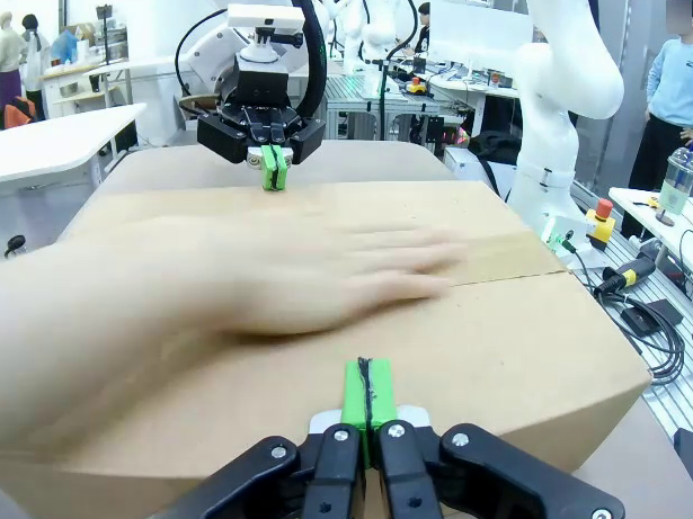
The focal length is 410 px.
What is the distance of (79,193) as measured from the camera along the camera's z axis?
263.3 centimetres

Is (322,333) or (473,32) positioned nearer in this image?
(322,333)

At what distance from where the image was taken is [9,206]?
2400mm

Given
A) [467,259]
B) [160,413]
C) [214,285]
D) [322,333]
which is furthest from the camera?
[467,259]

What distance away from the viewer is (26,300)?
0.395 feet

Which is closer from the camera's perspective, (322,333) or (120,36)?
(322,333)

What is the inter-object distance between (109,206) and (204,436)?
0.238 meters

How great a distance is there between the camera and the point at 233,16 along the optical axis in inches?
13.15

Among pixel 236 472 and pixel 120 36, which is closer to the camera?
pixel 236 472

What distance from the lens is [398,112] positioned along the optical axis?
6.642ft

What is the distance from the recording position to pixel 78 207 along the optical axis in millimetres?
2426

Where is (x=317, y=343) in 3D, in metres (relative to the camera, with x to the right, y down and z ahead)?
(-0.014, 0.040, 0.190)

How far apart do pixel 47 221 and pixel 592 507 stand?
302.8cm

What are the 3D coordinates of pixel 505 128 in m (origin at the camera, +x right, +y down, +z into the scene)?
(0.970, -0.800, 2.279)

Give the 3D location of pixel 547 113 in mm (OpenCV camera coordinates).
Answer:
(352, -258, 625)

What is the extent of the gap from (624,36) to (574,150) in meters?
2.943

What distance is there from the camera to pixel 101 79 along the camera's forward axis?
2.706 metres

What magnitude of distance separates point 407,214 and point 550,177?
480mm

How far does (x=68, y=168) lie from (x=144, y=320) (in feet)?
2.659

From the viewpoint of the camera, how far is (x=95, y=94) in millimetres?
2982

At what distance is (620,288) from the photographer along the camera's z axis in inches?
24.93

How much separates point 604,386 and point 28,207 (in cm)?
340.4

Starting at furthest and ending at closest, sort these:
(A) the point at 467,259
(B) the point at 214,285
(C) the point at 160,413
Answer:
(A) the point at 467,259, (B) the point at 214,285, (C) the point at 160,413
